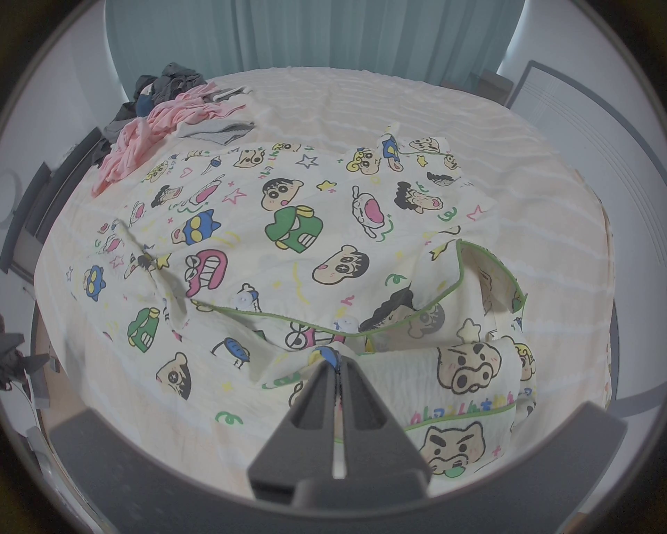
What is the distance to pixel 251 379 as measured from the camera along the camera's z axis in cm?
11.0

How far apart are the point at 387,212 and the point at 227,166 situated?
221 millimetres

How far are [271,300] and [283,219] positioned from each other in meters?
0.071

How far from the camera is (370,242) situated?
0.568 feet

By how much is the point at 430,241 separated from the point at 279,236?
0.446 feet

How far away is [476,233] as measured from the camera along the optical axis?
14.3 centimetres

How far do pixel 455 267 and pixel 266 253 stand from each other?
149 millimetres

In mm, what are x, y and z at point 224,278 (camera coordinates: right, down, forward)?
(-97, 10, 145)

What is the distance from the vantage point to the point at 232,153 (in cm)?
21.1

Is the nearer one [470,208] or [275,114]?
[470,208]

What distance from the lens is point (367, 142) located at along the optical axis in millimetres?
256

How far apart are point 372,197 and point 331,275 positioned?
105mm

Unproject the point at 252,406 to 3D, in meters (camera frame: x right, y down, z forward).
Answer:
(-0.058, 0.100, 0.103)

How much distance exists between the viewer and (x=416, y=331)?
0.142 m

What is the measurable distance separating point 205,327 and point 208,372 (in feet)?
0.116

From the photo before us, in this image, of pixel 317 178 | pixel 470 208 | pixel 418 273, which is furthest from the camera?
pixel 317 178

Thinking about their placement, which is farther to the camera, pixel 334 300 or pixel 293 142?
pixel 293 142

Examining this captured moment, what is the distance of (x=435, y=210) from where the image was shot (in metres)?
0.192

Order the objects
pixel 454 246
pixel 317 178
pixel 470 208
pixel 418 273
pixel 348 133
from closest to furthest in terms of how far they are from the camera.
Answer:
pixel 454 246
pixel 418 273
pixel 470 208
pixel 317 178
pixel 348 133

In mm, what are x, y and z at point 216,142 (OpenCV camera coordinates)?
(-213, -228, 250)

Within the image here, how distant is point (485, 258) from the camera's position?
120 millimetres

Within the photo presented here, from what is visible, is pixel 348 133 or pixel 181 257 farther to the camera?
pixel 348 133

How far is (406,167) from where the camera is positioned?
0.221 metres
